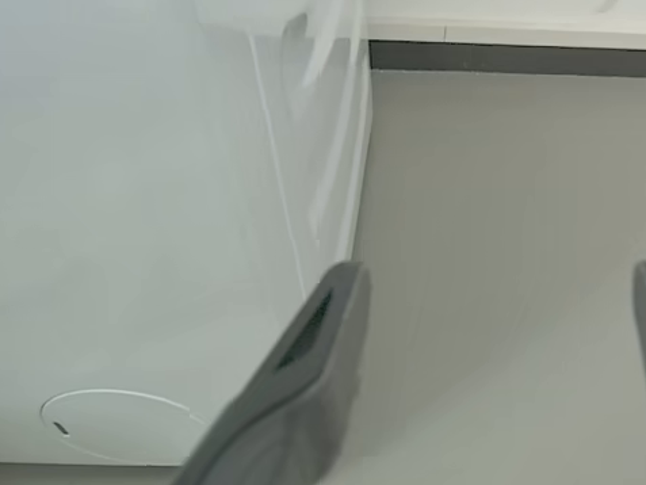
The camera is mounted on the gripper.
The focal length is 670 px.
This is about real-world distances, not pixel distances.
A straight line from the point at (118, 373) to the point at (138, 248) would be 12 centimetres long.
The real-world distance between the point at (95, 380) and the point at (25, 343) is approximately 5 centimetres.
In this image, the depth of the point at (118, 373) is roughly 43 centimetres.
Straight-line distance, the point at (424, 240) to the point at (281, 115): 36 centimetres.
The point at (424, 240) appears at a camera distance of 71 centimetres.
Of the two, the point at (8, 225) and the point at (95, 380), the farther is the point at (95, 380).
